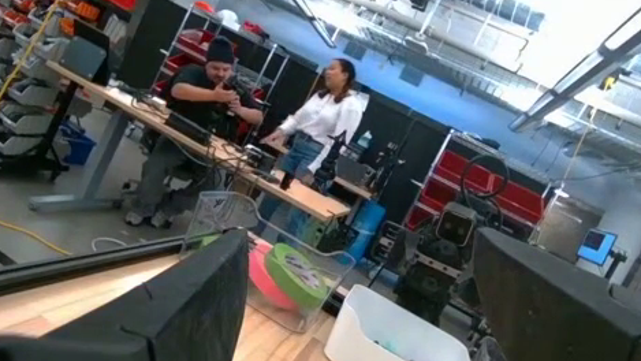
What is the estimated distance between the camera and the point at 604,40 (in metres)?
3.411

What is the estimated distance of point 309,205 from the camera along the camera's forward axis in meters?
2.417

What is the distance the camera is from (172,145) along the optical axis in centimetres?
306.7

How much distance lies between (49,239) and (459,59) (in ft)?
13.505

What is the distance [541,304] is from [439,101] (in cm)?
506.4

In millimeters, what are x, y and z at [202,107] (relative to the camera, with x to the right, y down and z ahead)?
(-708, -441, 2670)

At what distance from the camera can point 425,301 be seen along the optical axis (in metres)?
0.740

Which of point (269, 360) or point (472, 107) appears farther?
point (472, 107)

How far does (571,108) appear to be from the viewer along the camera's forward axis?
4492 mm

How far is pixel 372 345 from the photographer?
0.593 meters

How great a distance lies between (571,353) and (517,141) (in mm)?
5046

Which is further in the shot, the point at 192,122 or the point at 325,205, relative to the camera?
the point at 325,205

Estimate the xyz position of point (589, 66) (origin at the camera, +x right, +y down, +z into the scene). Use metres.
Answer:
(2.295, -0.973, 3.709)

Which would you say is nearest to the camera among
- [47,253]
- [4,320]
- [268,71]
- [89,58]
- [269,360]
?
[4,320]

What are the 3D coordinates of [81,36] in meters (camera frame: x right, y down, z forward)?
(-1.351, -0.815, 2.486)

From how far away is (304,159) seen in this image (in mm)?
3183

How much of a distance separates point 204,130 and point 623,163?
4.132m

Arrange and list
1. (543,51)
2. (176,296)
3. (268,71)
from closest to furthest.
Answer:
(176,296) < (543,51) < (268,71)

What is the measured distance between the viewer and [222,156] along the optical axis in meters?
2.463

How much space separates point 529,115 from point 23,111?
14.521 ft

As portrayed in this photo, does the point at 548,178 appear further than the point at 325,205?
Yes

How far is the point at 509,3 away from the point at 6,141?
391.1 centimetres

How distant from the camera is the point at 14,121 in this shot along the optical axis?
263.3 centimetres
